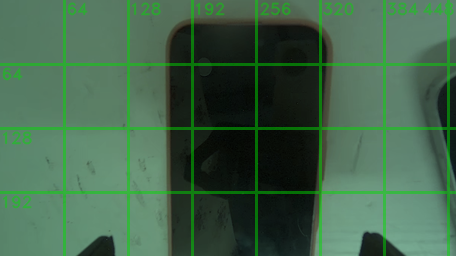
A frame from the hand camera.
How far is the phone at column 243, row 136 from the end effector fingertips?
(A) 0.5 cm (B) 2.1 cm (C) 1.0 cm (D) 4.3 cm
D
